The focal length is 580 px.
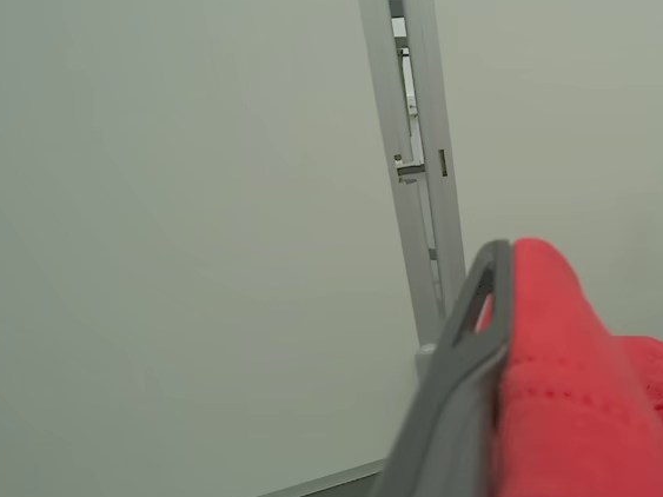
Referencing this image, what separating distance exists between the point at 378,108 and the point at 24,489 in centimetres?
63.6

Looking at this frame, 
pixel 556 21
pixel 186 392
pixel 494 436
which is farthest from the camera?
pixel 186 392

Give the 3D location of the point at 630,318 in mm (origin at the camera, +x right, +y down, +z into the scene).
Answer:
(447, 112, 806)

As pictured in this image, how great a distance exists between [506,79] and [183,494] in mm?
686

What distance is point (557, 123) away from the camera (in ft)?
2.327

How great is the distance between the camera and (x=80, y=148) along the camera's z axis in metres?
0.702

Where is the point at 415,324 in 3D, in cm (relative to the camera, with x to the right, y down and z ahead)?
(11.4, 10.4, 79.5)

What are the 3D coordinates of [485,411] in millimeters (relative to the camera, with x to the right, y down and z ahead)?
(19, 20, 71)

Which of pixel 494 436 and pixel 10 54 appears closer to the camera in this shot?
pixel 494 436

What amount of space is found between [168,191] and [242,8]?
22.0 centimetres

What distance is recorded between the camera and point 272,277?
76.2 cm

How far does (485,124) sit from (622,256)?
29.2 cm

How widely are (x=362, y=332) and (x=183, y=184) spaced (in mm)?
285

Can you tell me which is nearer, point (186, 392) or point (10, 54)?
point (10, 54)

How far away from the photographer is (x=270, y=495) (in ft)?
2.854

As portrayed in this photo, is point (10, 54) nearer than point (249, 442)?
Yes

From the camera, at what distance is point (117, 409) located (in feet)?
2.643

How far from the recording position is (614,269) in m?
0.781

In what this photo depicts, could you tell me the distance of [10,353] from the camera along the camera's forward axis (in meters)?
0.775

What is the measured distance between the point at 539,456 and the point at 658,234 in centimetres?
83.9

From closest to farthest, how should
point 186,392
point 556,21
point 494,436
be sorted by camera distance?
point 494,436
point 556,21
point 186,392

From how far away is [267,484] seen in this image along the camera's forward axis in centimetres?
85.8

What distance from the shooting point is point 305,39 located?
0.671m
